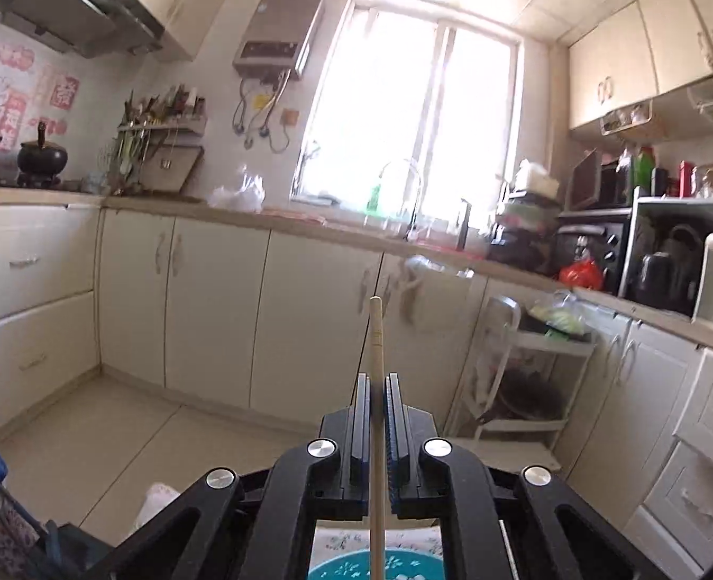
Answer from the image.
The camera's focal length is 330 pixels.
Q: Point (620, 264) is how far from the camera in inches? Roughly is fine. Just the number.
A: 38
Q: Which is farther out, point (634, 243) or point (594, 86)?
A: point (594, 86)
Q: What is the range offset of point (358, 168) behind point (365, 303) in inches? Roughly is fine. Just the number.
A: 19
Q: Which one is more in the foreground, point (421, 178) or point (185, 354)?
A: point (185, 354)
Q: Based on this photo, what's the distance between point (620, 264) and point (185, 354) in inches? Roughly is fine. Just the number.
A: 68
